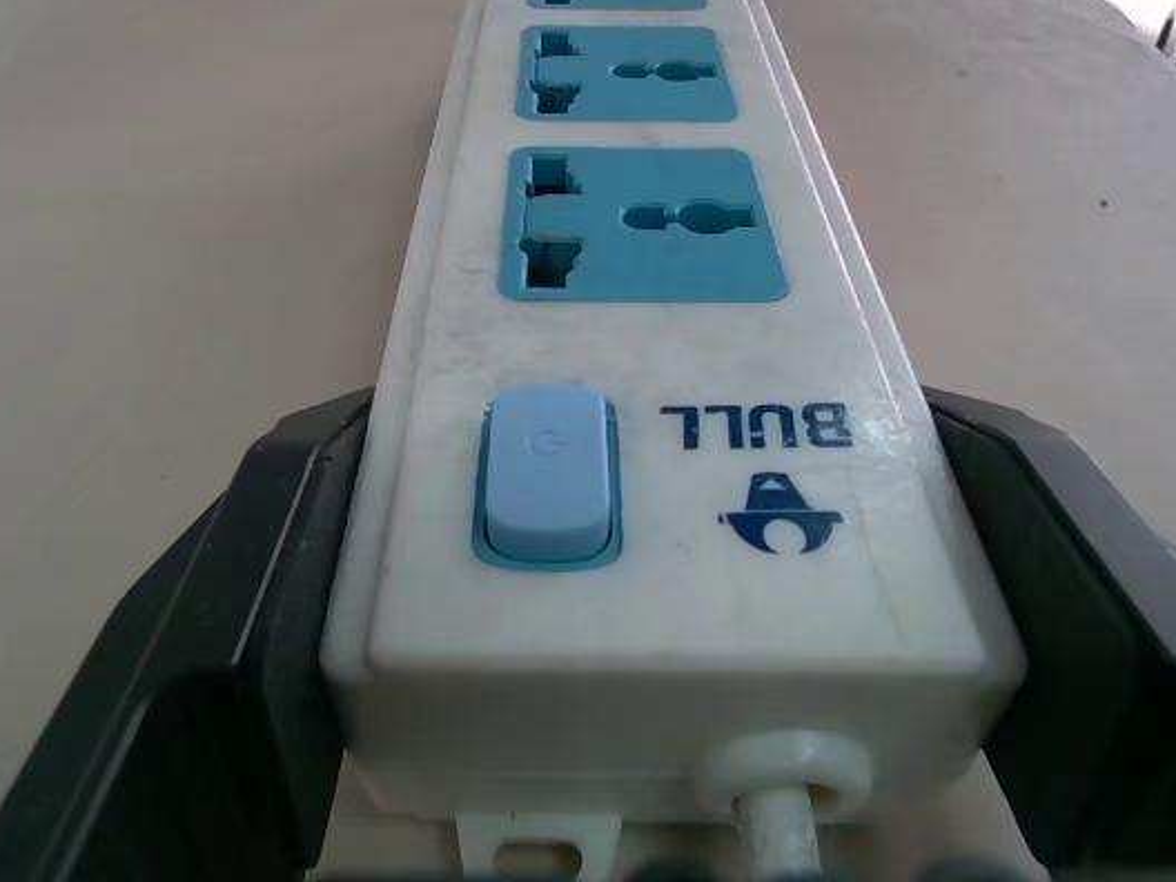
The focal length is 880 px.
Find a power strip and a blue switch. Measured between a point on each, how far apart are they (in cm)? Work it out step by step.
Power strip: at (664, 571), depth ≈ 7.4 cm
Blue switch: at (549, 508), depth ≈ 7.5 cm
Offset across the image ≈ 1.1 cm
Depth offset = 7.5 − 7.4 = 0.1 cm
Distance = √(offset across the image² + depth offset²) = √(1.1² + 0.1²) = 1.1 cm
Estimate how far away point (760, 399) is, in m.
0.087
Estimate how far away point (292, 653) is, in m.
0.065
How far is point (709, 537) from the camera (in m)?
0.076
